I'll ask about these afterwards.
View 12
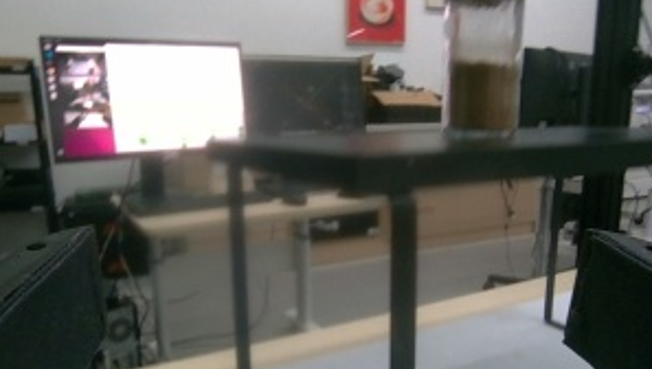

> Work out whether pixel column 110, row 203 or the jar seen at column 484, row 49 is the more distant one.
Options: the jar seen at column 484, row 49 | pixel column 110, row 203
pixel column 110, row 203
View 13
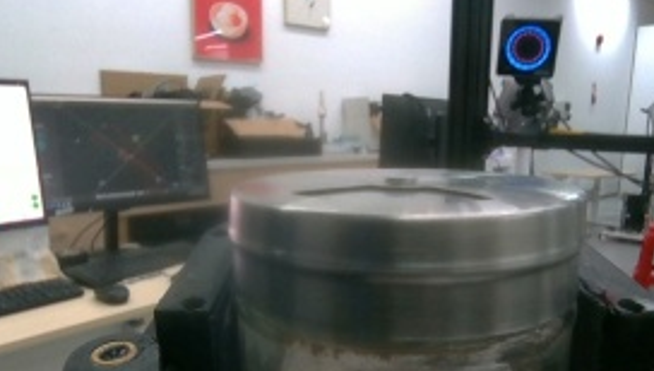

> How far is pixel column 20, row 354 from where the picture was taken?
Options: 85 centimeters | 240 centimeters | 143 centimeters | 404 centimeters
143 centimeters
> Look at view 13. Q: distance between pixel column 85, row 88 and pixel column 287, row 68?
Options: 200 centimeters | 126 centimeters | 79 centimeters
126 centimeters
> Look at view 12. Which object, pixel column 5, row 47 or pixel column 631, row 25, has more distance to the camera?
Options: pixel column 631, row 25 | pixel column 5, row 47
pixel column 5, row 47
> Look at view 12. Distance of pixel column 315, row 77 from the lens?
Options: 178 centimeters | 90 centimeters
178 centimeters
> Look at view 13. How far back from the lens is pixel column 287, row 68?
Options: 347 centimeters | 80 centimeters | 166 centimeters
347 centimeters
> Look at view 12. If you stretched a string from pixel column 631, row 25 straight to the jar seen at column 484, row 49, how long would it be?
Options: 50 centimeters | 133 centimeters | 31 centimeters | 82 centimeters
133 centimeters
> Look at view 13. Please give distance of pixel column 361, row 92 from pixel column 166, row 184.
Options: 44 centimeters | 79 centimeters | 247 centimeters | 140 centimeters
247 centimeters
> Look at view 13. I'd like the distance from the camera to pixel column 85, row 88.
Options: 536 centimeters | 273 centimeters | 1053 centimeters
273 centimeters
